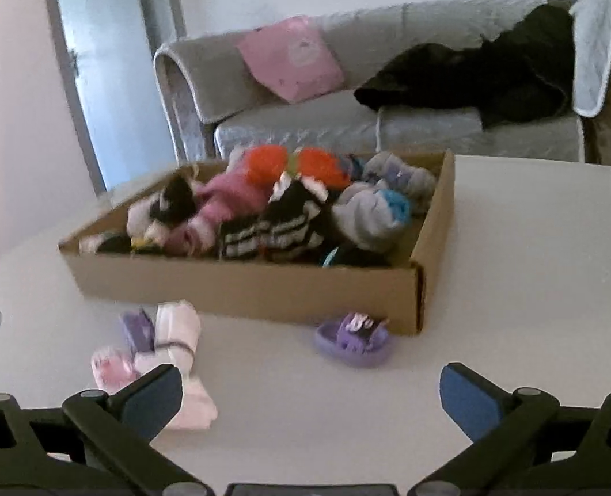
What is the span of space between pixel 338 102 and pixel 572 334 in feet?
4.137

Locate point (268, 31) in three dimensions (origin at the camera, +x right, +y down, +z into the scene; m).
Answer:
(-0.146, -0.851, 1.537)

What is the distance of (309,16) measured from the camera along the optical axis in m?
1.708

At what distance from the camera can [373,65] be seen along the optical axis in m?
1.567

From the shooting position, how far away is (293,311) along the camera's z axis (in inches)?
10.37

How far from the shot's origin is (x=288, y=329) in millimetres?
268

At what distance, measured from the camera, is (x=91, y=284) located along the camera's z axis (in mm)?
345

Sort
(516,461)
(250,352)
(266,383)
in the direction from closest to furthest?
(516,461) → (266,383) → (250,352)

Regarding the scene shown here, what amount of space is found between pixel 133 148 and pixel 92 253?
2.158 meters

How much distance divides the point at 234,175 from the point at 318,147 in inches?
37.04

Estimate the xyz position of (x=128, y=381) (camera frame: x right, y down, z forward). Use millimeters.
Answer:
(-105, 78, 230)

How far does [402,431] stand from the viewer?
0.598 feet

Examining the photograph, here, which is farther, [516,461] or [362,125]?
[362,125]

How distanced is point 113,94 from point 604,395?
2518 mm

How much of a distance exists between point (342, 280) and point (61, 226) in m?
0.516

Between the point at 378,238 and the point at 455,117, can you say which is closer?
the point at 378,238

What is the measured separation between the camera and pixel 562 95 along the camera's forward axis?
898 millimetres

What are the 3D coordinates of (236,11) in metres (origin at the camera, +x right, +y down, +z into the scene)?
(-0.328, -1.136, 1.818)

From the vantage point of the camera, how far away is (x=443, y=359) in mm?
218

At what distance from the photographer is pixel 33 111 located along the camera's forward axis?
1.307m

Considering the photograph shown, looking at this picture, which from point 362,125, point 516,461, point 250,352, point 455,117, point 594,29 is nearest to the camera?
point 516,461

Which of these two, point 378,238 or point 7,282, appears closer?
point 378,238

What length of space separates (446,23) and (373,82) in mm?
508
